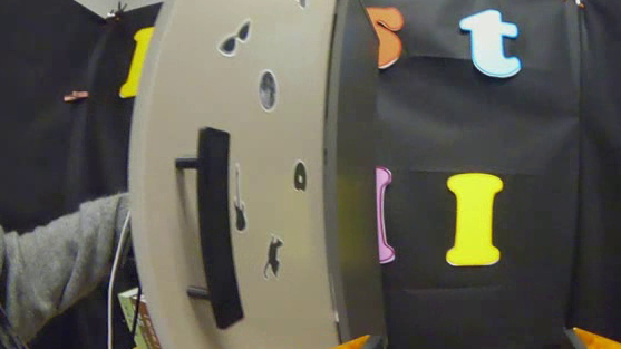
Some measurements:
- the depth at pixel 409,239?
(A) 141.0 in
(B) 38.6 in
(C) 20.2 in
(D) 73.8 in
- B
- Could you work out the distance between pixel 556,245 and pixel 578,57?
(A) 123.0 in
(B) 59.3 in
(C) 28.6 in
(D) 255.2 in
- C
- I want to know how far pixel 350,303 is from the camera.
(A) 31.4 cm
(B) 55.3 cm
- B
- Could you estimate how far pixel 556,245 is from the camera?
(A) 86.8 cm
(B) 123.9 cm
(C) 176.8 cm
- A
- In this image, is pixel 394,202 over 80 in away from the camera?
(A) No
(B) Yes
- A
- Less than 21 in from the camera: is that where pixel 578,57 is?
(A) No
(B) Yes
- A
